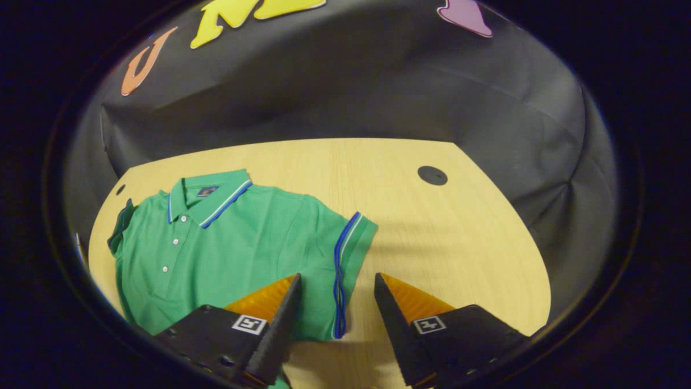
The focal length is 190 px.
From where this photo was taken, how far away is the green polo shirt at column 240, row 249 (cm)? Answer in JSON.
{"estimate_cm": 16.3}
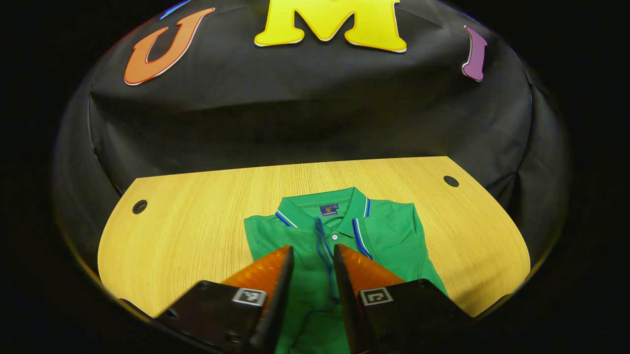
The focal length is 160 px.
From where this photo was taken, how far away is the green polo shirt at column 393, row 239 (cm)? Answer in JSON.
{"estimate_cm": 19.5}
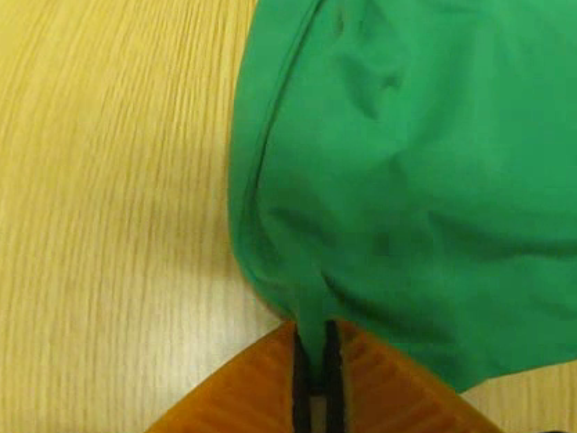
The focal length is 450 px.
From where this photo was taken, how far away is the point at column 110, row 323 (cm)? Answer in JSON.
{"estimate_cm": 15.8}
